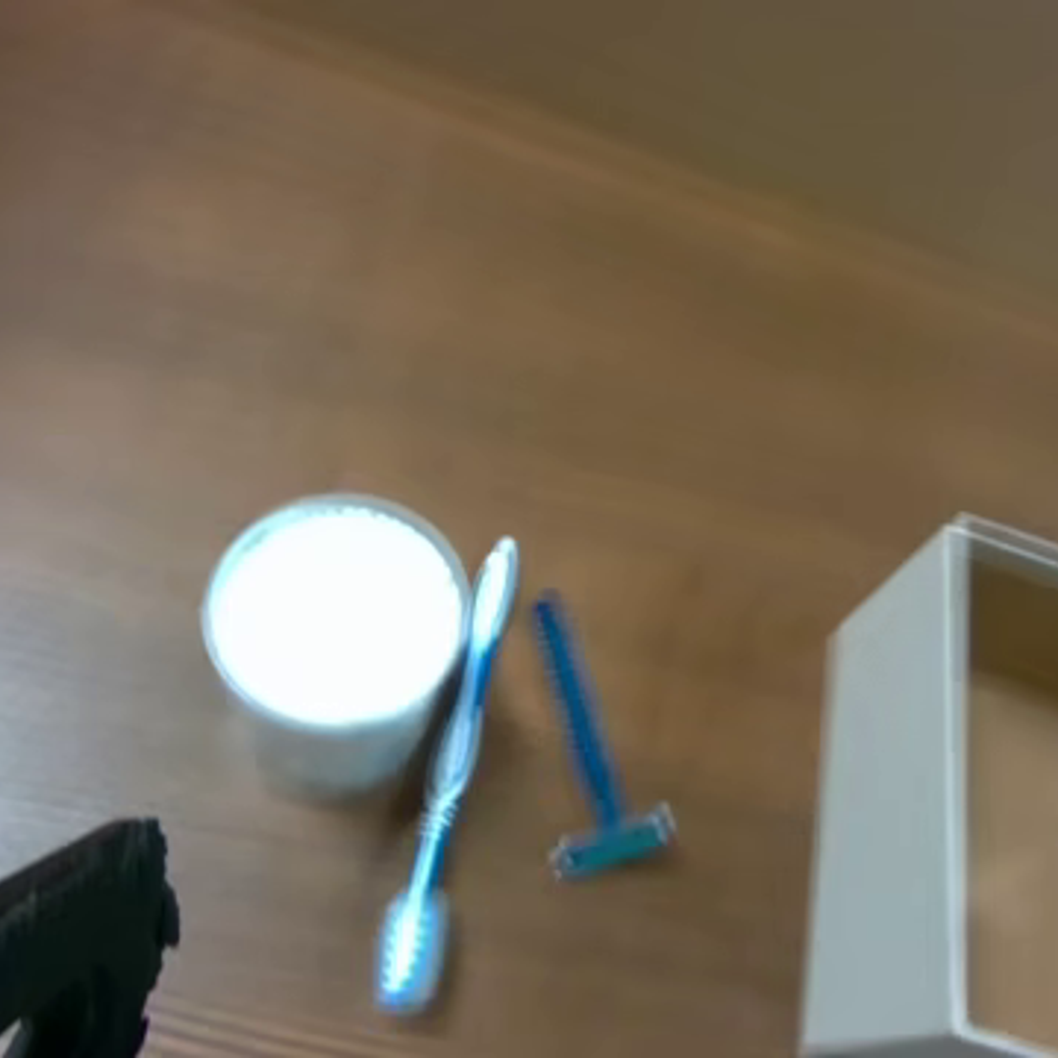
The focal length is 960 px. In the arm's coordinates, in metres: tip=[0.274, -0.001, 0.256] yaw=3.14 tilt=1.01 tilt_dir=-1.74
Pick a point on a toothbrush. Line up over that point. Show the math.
Toothbrush: pixel (412, 944)
Going straight down, the gripper lands at: (420, 1024)
Offset right in the picture ≈ -0.007 m
Offset up in the picture ≈ 0.022 m
Picture right, in the arm's axes = (cos(yaw), sin(yaw)) = (cos(3.14), sin(3.14)) = (-1.000, 0.002)
Picture up, in the arm's axes = (-sin(yaw), cos(yaw)) = (-0.002, -1.000)
Move = offset right × picture right + offset up × picture up = -0.007 × (-1.000, 0.002) + 0.022 × (-0.002, -1.000) = (0.007, -0.022) m
Target = tip + move = (0.274, -0.001) + (0.007, -0.022) = (0.281, -0.023) m
Length of the move = √(0.007² + (-0.022)²) = 0.023 m
Lined up before the move (within 0.02 m)? 0.023 ≥ 0.02, so no
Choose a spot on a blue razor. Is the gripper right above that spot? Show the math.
Blue razor: pixel (627, 836)
Going straight down, the gripper lands at: (420, 1024)
Offset right in the picture ≈ 0.072 m
Offset up in the picture ≈ 0.067 m
Picture right, in the arm's axes = (cos(yaw), sin(yaw)) = (cos(3.14), sin(3.14)) = (-1.000, 0.002)
Picture up, in the arm's axes = (-sin(yaw), cos(yaw)) = (-0.002, -1.000)
Move = offset right × picture right + offset up × picture up = 0.072 × (-1.000, 0.002) + 0.067 × (-0.002, -1.000) = (-0.072, -0.067) m
Target = tip + move = (0.274, -0.001) + (-0.072, -0.067) = (0.202, -0.068) m
Length of the move = √((-0.072)² + (-0.067)²) = 0.098 m
Lined up (within 0.02 m)? 0.098 ≥ 0.02, so no
